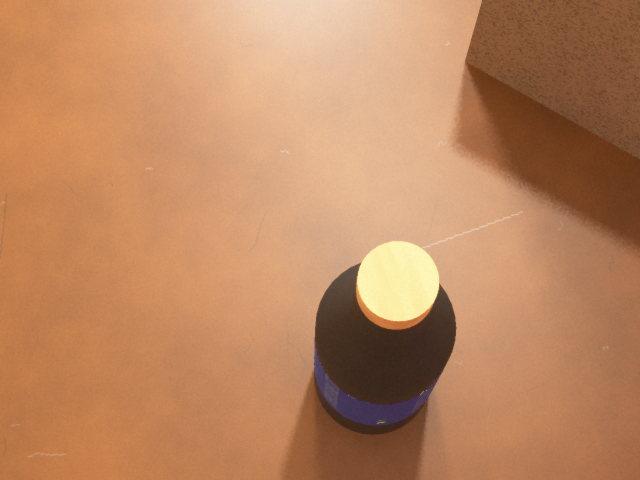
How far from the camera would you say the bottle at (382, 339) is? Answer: It's roughly 0.601 m from the lens.
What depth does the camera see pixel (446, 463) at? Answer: Around 0.780 m.
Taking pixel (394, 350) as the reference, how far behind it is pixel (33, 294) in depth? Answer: Pixel (33, 294) sits 0.183 m further back.
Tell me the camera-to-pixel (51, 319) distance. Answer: I'd estimate 0.796 m.
